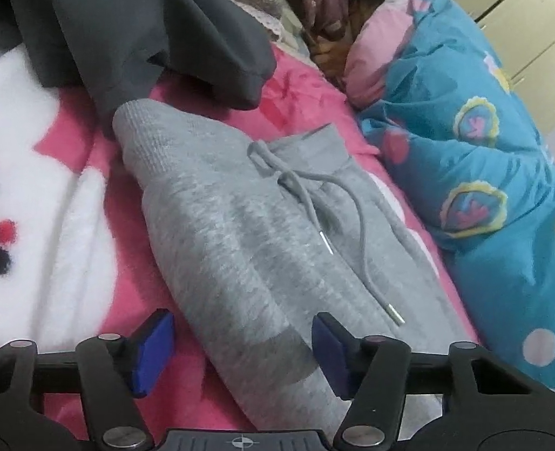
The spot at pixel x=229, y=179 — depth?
19.8 centimeters, roughly.
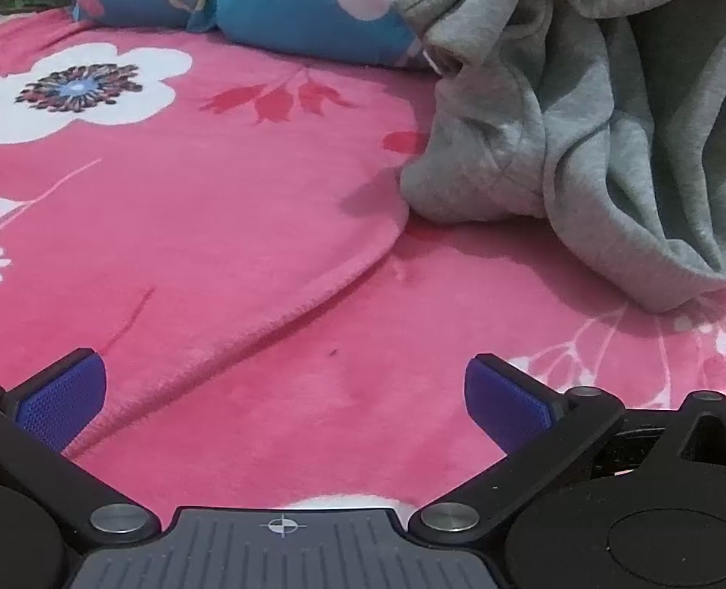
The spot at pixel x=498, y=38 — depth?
24.9 centimeters, roughly.
